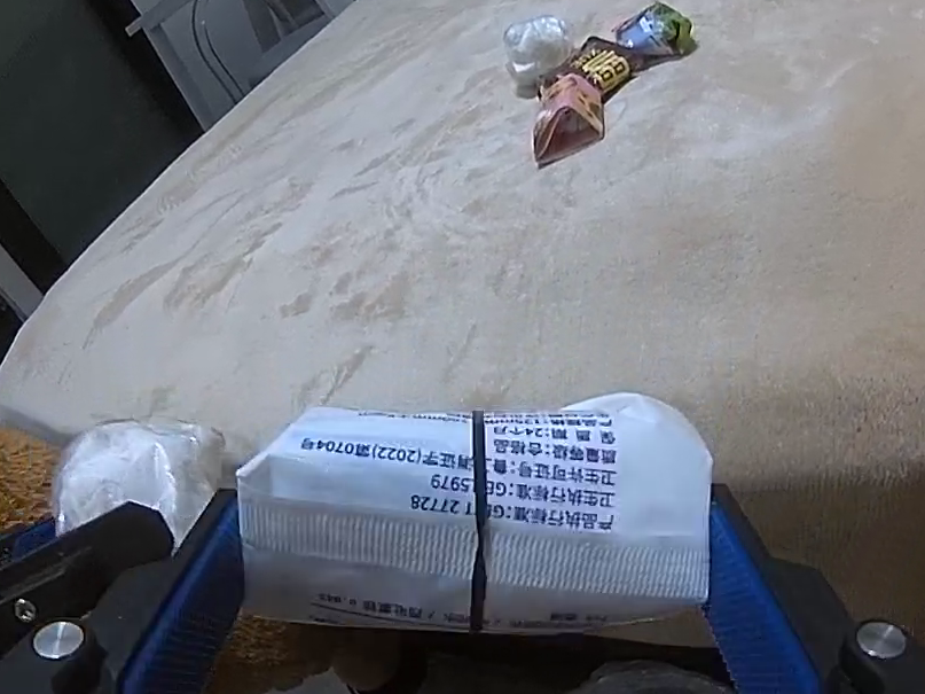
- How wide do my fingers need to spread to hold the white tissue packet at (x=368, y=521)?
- About 3.4 cm.
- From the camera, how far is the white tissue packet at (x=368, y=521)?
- About 10.0 cm.
